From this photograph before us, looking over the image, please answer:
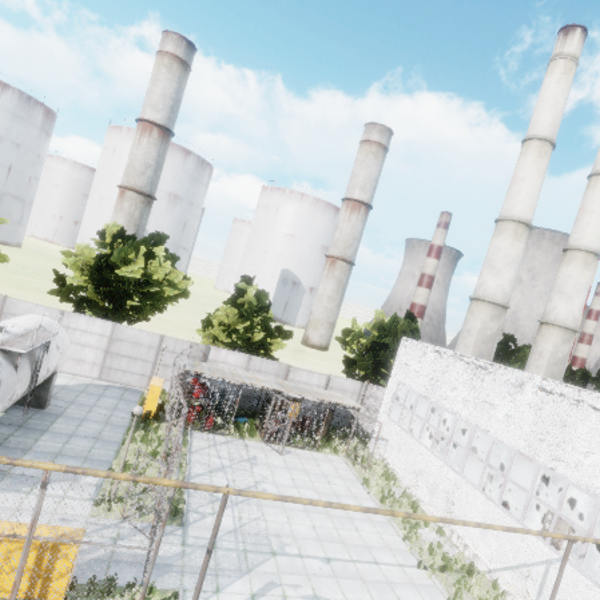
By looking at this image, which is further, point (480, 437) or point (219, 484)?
point (480, 437)

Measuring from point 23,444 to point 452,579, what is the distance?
17399 millimetres

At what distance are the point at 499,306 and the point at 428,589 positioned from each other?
21.1 m

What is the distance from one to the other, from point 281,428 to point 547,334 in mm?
22430

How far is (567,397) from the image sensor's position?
49.1ft

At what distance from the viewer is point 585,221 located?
32.3m

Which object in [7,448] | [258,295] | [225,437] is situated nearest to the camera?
[7,448]

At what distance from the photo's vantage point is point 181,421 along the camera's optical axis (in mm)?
14150

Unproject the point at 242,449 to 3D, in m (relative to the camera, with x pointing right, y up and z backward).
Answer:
(-2.97, -7.99, -22.55)

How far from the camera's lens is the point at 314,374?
100.0 feet

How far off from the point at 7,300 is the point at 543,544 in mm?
29491

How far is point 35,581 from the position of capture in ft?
30.8

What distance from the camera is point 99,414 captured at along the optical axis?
873 inches

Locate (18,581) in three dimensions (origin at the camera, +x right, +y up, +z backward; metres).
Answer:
(-5.68, -5.74, -8.84)

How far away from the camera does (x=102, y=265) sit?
98.9ft

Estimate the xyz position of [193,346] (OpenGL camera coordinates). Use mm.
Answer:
(-6920, -3178, -28545)

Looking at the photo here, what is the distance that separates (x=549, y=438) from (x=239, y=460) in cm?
1394

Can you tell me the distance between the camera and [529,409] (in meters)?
16.4

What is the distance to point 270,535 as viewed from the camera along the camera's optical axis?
1533cm

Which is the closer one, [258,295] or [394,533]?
[394,533]

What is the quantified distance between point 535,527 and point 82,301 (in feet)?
96.3

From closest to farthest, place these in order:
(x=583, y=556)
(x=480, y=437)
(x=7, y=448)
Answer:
(x=583, y=556) < (x=7, y=448) < (x=480, y=437)

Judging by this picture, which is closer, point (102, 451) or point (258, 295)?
point (102, 451)
